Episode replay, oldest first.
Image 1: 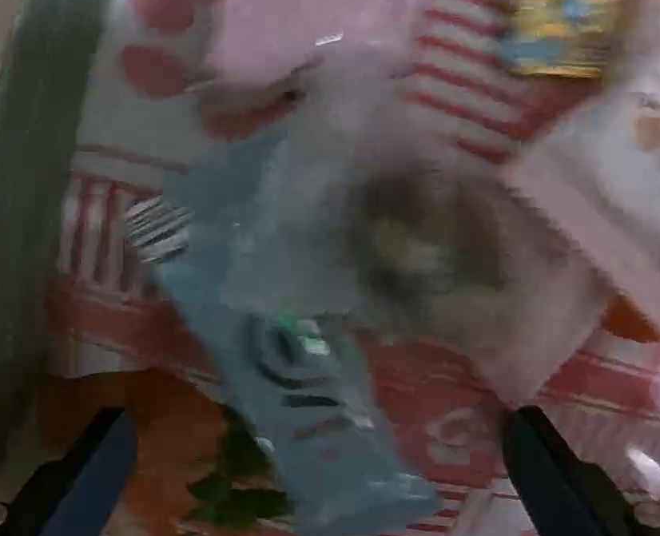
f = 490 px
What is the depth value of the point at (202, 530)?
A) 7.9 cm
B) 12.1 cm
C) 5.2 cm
B) 12.1 cm
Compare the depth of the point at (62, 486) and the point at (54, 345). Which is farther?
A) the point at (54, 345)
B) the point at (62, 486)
A) the point at (54, 345)
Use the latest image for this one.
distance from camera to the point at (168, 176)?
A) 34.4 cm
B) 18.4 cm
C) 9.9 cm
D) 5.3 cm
C) 9.9 cm
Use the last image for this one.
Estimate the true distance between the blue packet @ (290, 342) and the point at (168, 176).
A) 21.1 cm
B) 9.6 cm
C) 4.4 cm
C) 4.4 cm
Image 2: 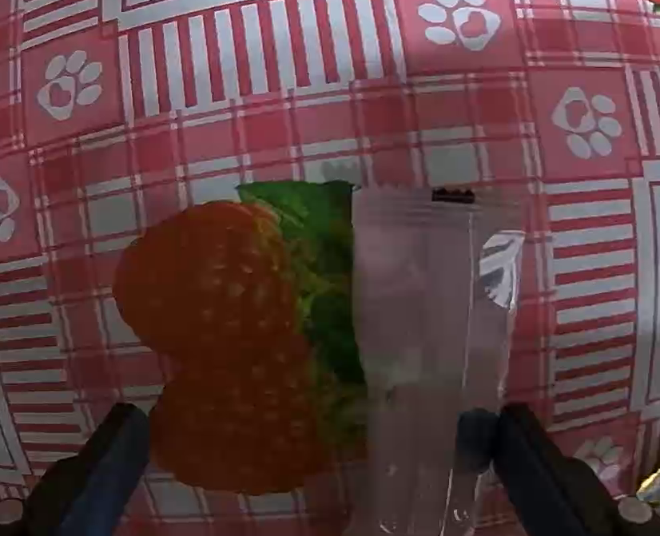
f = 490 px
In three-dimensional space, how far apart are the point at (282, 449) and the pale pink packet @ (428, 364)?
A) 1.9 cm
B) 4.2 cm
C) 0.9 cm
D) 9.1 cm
B) 4.2 cm
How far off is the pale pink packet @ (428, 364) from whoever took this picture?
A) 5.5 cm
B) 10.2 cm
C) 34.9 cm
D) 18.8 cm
B) 10.2 cm
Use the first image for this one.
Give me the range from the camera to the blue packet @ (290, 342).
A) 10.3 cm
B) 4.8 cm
A) 10.3 cm
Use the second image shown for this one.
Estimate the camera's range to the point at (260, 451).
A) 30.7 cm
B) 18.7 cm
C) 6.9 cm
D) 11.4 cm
D) 11.4 cm
